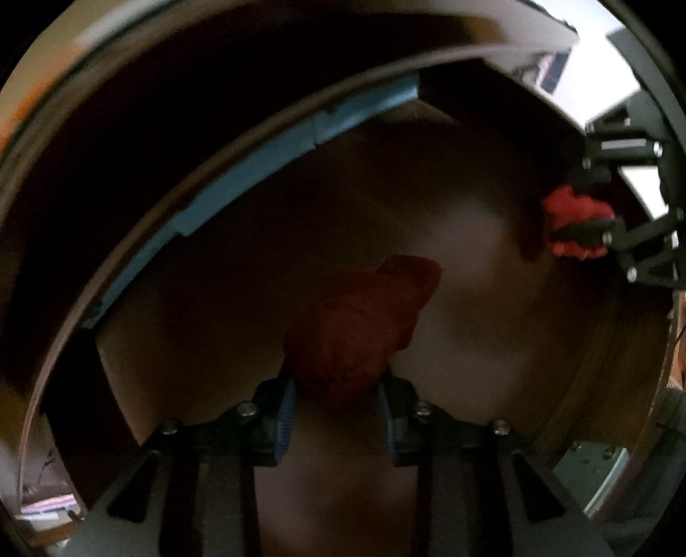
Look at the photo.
Input: Any idea how far the shadowed drawer floor near [472, 343] is from the point at [320, 361]?
a) 0.021 m
b) 0.086 m
c) 0.033 m
d) 0.053 m
Output: b
Input: Any idea how far the point at [523, 360] is from the point at [308, 447]?
a) 0.031 m
b) 0.267 m
c) 0.130 m
d) 0.064 m
Output: c
Input: Any idea how far the point at [414, 449] is from the point at [465, 371]?
a) 0.076 m
b) 0.144 m
Output: a
Input: Any idea how far the point at [300, 496] is from the point at [264, 420]?
a) 0.081 m
b) 0.138 m
Output: a
Input: When you look at this picture and think about how far things are from the camera, which would you say is nearer, the shadowed drawer floor near [472, 343] or the point at [264, 420]?
a) the shadowed drawer floor near [472, 343]
b) the point at [264, 420]
Output: b
Input: Which is nearer to us in this shot, the point at [308, 447] or the point at [414, 449]?
a) the point at [308, 447]
b) the point at [414, 449]
Output: b
Input: How far away does the point at [320, 361] sit from the point where this was shot?
a) 0.056 m
b) 0.032 m
c) 0.097 m
d) 0.019 m
Output: c
